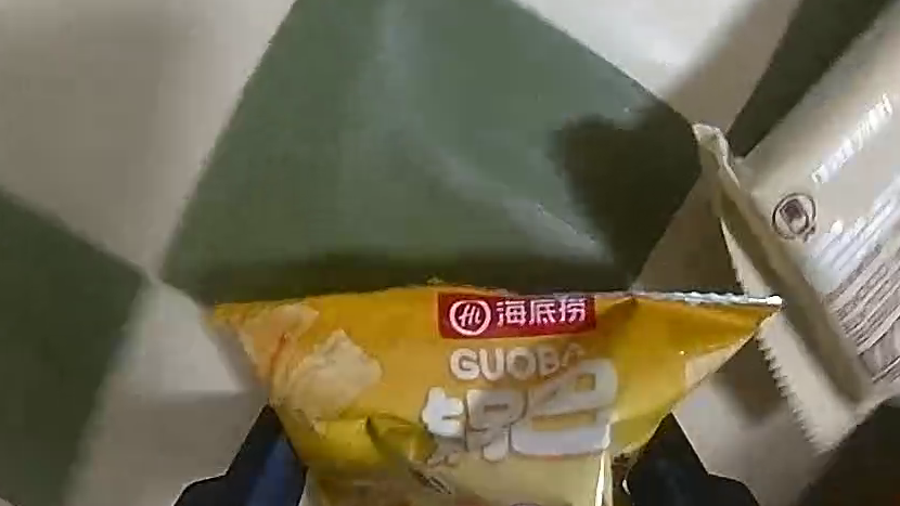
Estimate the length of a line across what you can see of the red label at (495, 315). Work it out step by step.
Real size ≈ 2.1 cm
Edges: (438, 315), (594, 315)
Apparent size = 594 − 438 = 156 px
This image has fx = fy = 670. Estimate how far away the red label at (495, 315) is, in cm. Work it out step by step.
Depth = focal length × real size ÷ apparent size = 670 × 2.1 ÷ 156 = 9.0 cm
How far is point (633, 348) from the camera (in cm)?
8.7
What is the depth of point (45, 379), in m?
0.096
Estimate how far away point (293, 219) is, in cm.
9.5
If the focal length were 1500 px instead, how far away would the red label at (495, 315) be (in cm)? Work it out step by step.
Depth = focal length × real size ÷ apparent size = 1500 × 2.1 ÷ 156 = 20.2 cm
